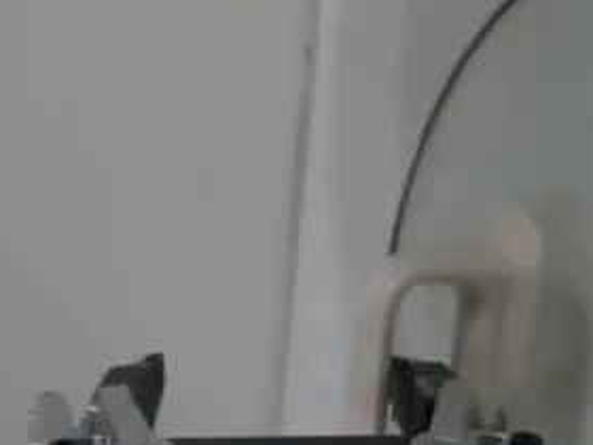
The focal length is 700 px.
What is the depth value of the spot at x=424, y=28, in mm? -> 348
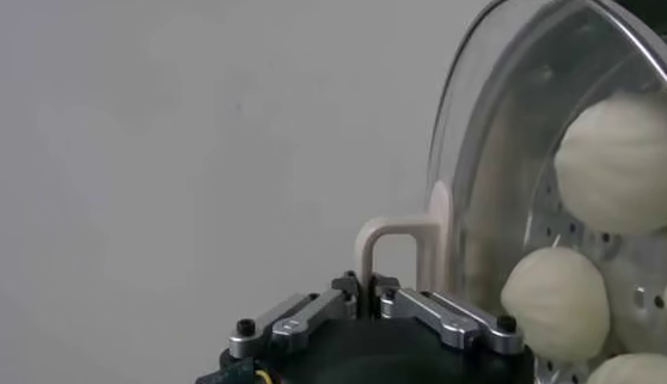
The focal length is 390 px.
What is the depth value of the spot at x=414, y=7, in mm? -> 499
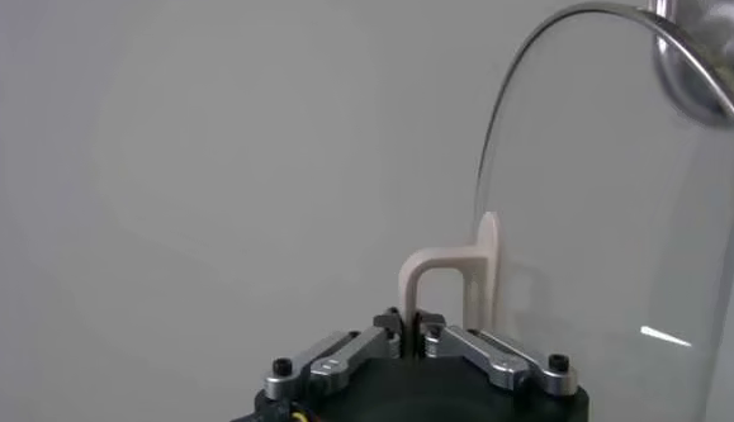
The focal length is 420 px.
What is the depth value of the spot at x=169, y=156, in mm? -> 588
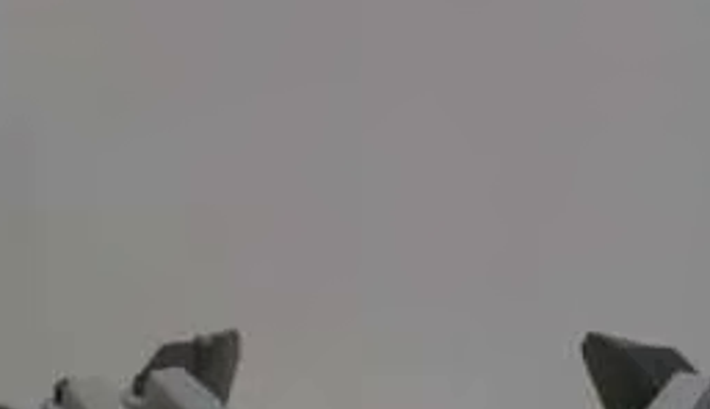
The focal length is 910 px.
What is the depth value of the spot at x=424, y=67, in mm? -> 562
